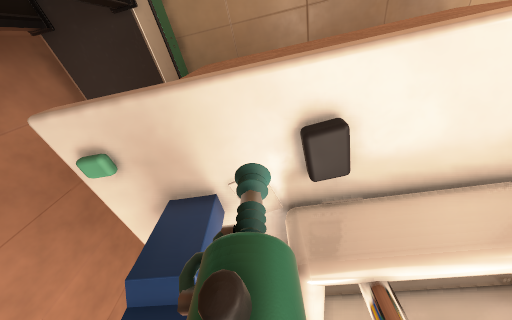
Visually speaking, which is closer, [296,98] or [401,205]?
[296,98]

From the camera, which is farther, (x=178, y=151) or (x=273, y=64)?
(x=178, y=151)

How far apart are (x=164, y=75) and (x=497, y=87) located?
3.054ft

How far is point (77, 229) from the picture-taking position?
0.842 metres

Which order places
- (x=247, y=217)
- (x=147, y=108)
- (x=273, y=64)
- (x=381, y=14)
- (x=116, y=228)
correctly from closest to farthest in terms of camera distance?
(x=247, y=217) < (x=273, y=64) < (x=147, y=108) < (x=381, y=14) < (x=116, y=228)

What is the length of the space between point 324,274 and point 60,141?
398mm

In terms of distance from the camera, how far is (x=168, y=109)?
0.742ft

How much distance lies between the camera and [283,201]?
316 millimetres

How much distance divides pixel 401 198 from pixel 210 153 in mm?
300

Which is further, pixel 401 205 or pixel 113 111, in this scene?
pixel 401 205

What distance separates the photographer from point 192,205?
294 millimetres

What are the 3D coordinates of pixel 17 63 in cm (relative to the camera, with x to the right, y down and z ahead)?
(-95.4, -38.6, 72.5)

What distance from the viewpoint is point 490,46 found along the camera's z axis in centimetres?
18.4

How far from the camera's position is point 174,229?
0.260 m

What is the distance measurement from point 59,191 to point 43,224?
0.139 metres

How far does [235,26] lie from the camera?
2.887 feet

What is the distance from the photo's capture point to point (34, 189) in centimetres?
71.7

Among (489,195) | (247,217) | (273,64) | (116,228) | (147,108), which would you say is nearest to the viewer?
(247,217)

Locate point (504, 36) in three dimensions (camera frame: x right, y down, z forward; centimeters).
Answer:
(24.6, -12.2, 17.9)

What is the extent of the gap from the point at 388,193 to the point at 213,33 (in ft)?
3.289

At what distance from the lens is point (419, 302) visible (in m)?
0.456

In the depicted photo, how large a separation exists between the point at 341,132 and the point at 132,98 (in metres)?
0.252

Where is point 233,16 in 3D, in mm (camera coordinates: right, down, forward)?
(-107, -680, 858)
